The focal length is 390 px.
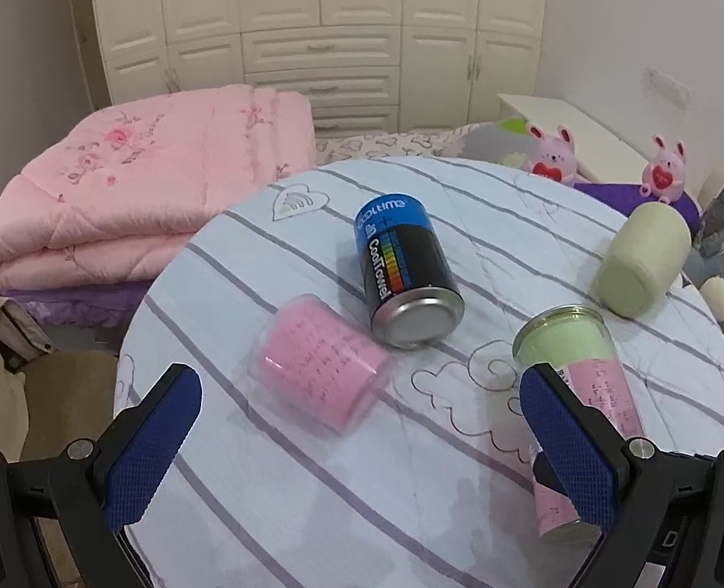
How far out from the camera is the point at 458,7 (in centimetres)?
146.3

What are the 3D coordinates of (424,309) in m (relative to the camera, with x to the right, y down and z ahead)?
(0.040, 0.010, 0.242)

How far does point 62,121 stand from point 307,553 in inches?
134.50

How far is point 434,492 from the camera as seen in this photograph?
198 millimetres

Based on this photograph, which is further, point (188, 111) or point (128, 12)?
point (128, 12)

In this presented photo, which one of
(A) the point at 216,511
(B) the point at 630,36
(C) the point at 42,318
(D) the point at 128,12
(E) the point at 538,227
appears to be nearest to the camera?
(A) the point at 216,511

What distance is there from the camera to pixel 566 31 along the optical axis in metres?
1.350

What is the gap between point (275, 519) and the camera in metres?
0.184

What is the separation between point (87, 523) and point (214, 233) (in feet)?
1.153

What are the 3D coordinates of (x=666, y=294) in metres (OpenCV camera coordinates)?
(0.306, 0.009, 0.302)

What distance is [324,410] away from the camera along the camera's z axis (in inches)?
8.00

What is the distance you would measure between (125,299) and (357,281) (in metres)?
0.763

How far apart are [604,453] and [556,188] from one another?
0.450 m

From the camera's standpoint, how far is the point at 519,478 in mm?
200

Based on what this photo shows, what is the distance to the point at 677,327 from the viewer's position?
0.890 feet

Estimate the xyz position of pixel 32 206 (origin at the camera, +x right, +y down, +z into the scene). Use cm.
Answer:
(-78.9, -18.5, 65.3)

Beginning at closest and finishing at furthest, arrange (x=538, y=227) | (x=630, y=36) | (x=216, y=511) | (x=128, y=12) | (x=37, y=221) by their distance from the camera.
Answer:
(x=216, y=511) → (x=538, y=227) → (x=37, y=221) → (x=630, y=36) → (x=128, y=12)

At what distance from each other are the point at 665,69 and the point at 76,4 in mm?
4028

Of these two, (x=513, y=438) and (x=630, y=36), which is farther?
(x=630, y=36)

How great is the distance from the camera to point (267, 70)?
1.628 m

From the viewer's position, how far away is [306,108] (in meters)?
1.327

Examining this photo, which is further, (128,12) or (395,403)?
(128,12)

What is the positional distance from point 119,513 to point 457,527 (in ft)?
0.589
